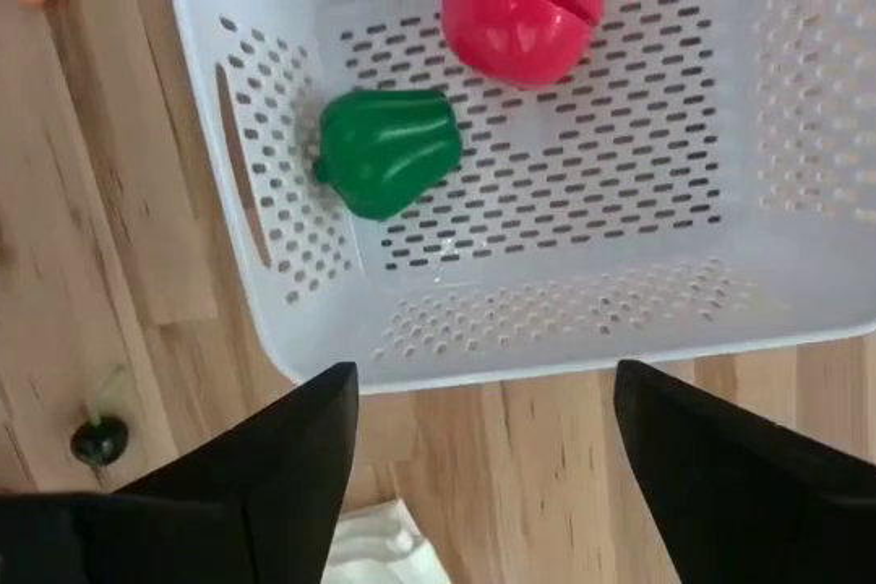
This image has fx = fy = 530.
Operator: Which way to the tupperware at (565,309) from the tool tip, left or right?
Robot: right
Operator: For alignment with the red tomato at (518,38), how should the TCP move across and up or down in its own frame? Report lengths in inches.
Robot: right 0.5 in; up 2.9 in
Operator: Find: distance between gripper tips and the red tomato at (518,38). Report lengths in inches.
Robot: 4.8 in
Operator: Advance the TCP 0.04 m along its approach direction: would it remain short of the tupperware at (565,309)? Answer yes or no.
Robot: yes
